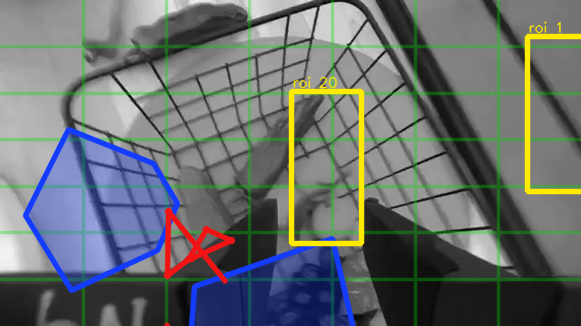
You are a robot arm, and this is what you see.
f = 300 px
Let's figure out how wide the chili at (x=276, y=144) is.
3.2 centimeters.

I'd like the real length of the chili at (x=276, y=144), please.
11.3 centimeters.

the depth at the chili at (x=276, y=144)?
27.7 centimeters.

